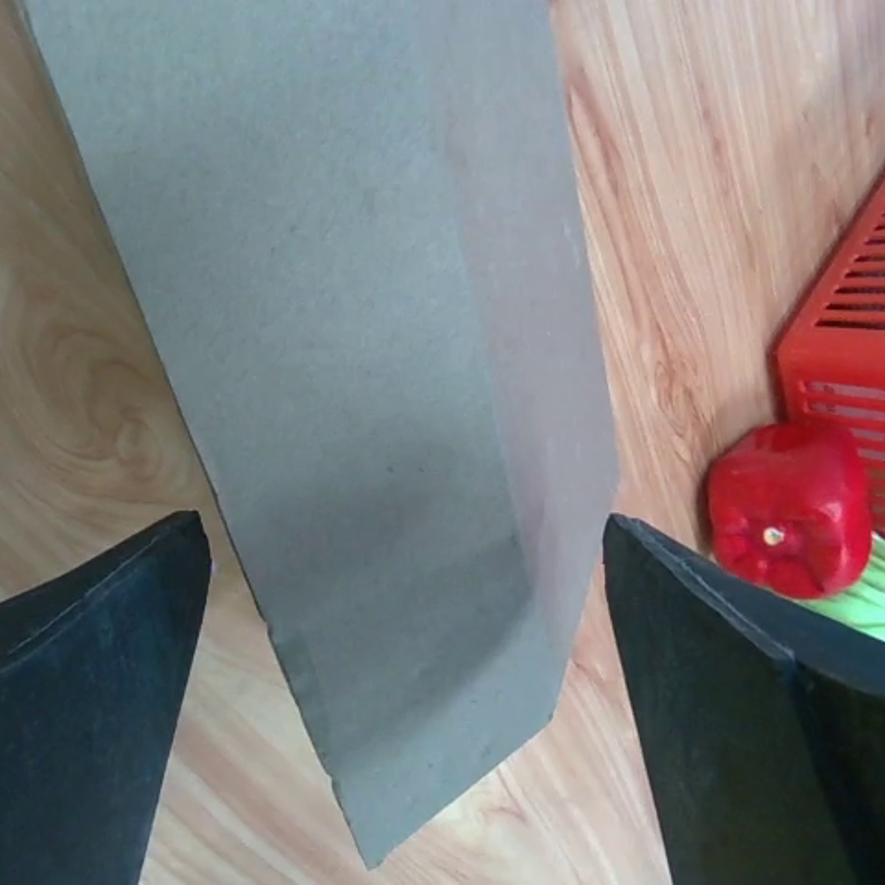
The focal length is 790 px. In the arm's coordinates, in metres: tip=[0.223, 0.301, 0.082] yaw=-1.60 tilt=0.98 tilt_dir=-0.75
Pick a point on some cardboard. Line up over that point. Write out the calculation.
Cardboard: pixel (323, 139)
Going straight down, the gripper lands at: (379, 533)
Error right in the image ≈ -0.024 m
Error up in the image ≈ 0.065 m
Image right, in the arm's axes = (cos(yaw), sin(yaw)) = (cos(-1.60), sin(-1.60)) = (-0.029, -1.000)
Image up, in the arm's axes = (-sin(yaw), cos(yaw)) = (1.000, -0.029)
Move = error right × image right + error up × image up = -0.024 × (-0.029, -1.000) + 0.065 × (1.000, -0.029) = (0.066, 0.022) m
New position = tip + move = (0.223, 0.301) + (0.066, 0.022) = (0.289, 0.323) m
Distance to move = √(0.066² + 0.022²) = 0.070 m
Lined up already (within 0.02 m)? 0.070 ≥ 0.02, so no
